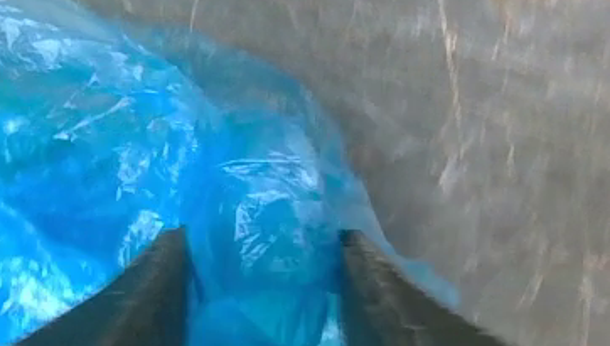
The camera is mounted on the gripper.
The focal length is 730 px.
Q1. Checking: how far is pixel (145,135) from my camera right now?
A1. 19.0 cm, roughly.

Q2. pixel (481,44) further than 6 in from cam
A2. Yes.

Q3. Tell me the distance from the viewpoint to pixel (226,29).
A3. 23.8 cm from the camera.

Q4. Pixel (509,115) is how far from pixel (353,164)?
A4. I'd say 5.4 cm.

